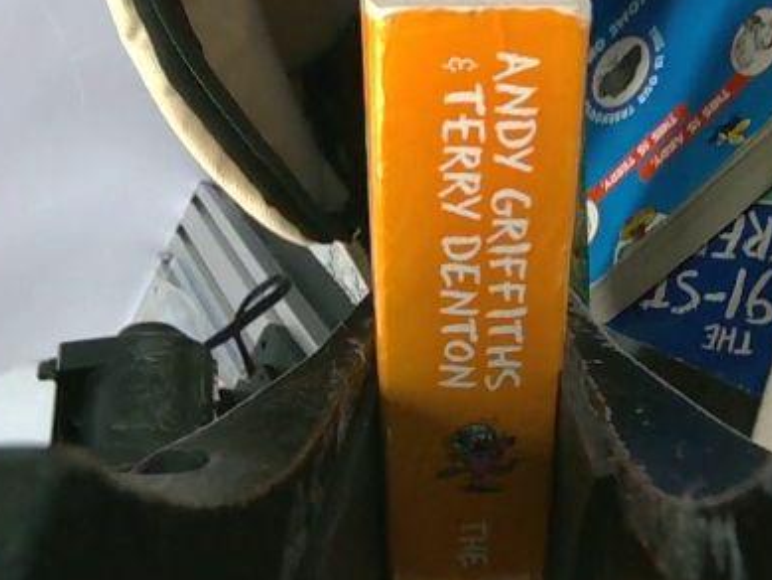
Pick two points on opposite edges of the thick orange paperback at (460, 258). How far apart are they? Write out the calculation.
True size ~ 2.1 cm
Edges: (372, 256), (568, 262)
Apparent size = sqrt((568 - 372)**2 + (262 - 256)**2) = 196 px
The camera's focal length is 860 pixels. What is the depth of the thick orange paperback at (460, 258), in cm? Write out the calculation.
Depth = focal length * true size / apparent size = 860 * 2.1 / 196 = 9.2 cm
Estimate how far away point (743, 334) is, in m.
0.283
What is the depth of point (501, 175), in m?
0.087
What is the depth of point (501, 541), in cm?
10.6
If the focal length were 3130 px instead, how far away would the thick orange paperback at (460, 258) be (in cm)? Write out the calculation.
Depth = focal length * true size / apparent size = 3130 * 2.1 / 196 = 33.5 cm
